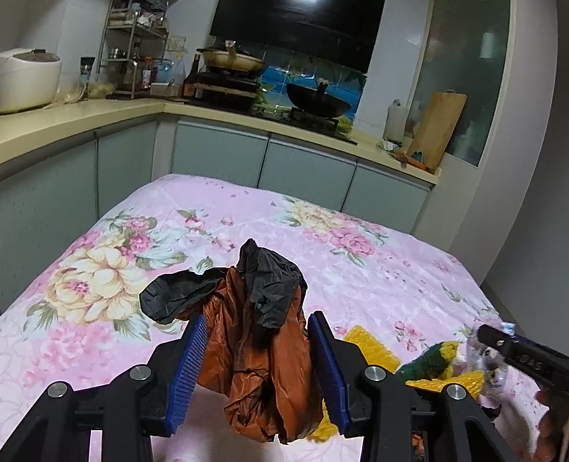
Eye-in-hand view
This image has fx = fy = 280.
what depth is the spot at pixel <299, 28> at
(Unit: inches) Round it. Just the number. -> 47
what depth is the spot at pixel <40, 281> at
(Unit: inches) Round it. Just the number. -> 8
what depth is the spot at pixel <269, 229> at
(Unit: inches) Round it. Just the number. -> 16
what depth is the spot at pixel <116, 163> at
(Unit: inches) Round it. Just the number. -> 29
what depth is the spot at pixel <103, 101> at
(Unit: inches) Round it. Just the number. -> 32
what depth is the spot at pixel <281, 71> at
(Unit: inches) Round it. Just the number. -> 55
